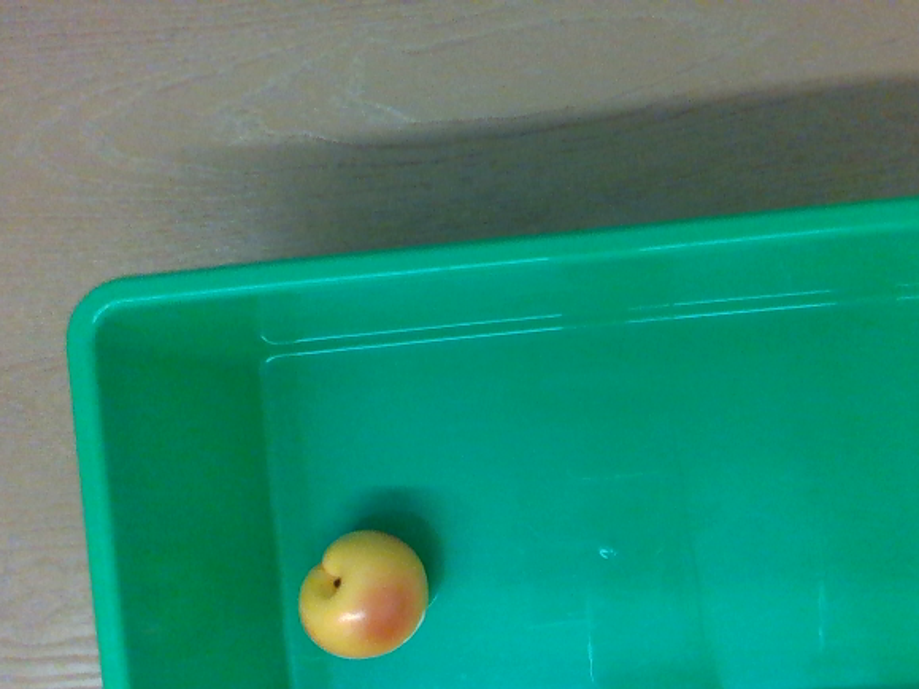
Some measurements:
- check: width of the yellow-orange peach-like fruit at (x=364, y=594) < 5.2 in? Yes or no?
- yes
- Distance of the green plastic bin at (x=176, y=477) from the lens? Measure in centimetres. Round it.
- Roughly 43 cm.
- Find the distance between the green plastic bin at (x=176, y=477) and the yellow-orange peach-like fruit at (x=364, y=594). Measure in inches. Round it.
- Straight line: 4 in.
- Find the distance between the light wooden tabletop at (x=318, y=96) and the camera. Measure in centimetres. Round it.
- I'd estimate 49 cm.
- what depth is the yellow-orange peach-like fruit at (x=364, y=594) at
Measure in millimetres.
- That's 450 mm.
